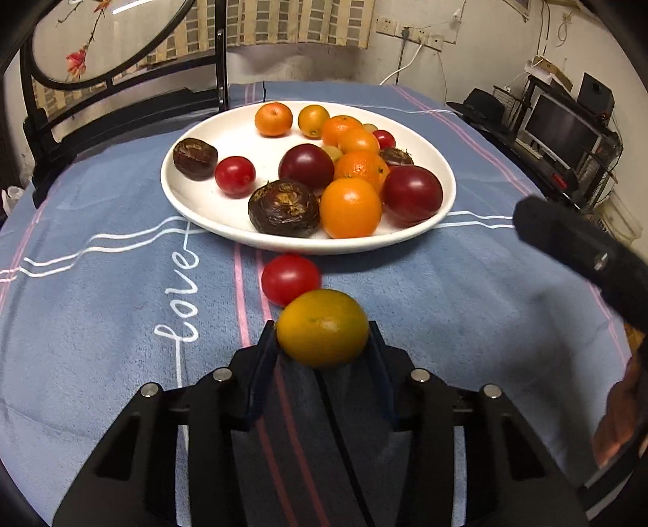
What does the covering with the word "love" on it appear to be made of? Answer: Woven fabric
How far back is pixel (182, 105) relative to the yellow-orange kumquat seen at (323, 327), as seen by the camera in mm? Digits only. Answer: 151
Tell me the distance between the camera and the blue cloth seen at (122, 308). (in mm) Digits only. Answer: 118
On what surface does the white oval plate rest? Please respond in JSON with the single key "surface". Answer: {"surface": "table covered with a blue cloth"}
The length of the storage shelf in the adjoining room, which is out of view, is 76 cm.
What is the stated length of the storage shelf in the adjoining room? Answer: 76 cm
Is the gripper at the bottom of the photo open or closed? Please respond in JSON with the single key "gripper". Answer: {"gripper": "open"}
